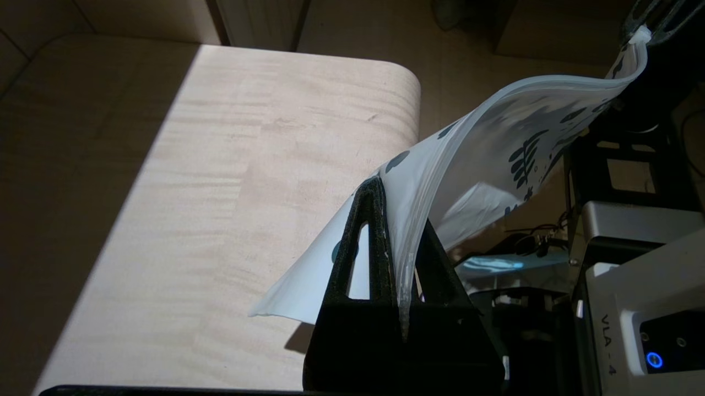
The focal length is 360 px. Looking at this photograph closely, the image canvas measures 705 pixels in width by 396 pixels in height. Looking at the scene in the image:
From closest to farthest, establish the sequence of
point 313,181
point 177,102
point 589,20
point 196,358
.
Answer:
point 196,358 → point 313,181 → point 177,102 → point 589,20

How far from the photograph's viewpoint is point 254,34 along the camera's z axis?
961 mm

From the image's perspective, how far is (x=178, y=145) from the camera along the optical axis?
0.921 feet

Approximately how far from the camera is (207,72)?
0.318m

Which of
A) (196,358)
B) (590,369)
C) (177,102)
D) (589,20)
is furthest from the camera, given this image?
(589,20)

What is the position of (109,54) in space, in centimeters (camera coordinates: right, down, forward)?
(-22.5, -13.9, 32.8)

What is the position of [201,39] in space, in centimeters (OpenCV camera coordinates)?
(-14.1, -15.5, 33.3)

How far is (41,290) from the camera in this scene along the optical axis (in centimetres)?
22.6

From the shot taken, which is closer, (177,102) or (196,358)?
(196,358)

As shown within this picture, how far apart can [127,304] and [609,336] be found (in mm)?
453

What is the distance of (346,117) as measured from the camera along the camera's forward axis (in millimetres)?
296

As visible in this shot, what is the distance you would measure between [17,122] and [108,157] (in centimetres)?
9.0

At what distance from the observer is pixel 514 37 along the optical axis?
131.2 cm

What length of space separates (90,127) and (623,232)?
57.6 cm

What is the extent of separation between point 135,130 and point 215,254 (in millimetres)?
134

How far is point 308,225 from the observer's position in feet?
0.822

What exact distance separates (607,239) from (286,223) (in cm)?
40.7

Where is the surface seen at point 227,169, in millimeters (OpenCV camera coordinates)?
(-95, -26, 271)

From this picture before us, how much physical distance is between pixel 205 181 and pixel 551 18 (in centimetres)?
139.3

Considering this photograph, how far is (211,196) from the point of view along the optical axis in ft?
0.853

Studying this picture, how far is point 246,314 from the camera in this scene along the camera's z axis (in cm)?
22.1

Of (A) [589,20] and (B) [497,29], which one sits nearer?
(A) [589,20]

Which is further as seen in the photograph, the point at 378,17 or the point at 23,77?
the point at 378,17
